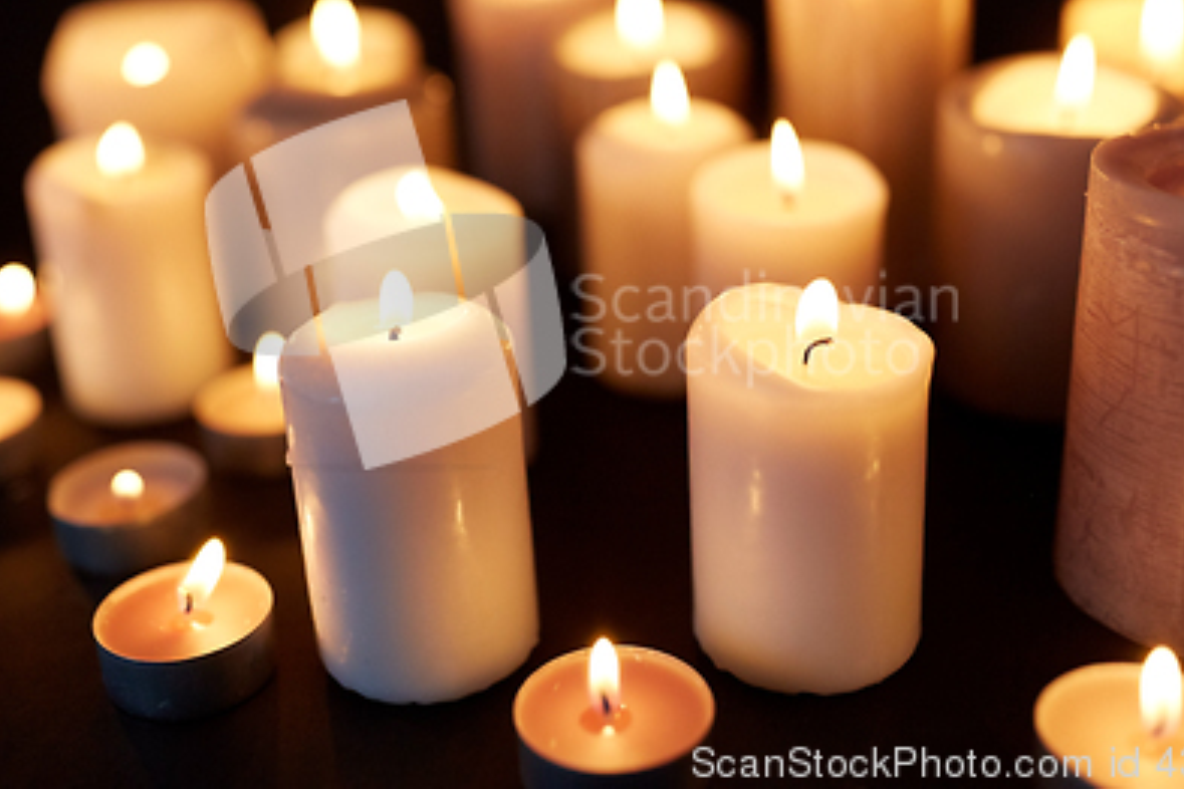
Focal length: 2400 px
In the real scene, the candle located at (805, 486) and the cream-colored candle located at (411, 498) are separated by 8.1 cm, point to point.
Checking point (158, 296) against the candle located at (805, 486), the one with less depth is the candle located at (805, 486).
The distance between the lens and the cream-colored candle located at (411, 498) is 49.2 cm.
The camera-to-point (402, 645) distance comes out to 50.2 cm.
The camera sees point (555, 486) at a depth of 57.4 cm.
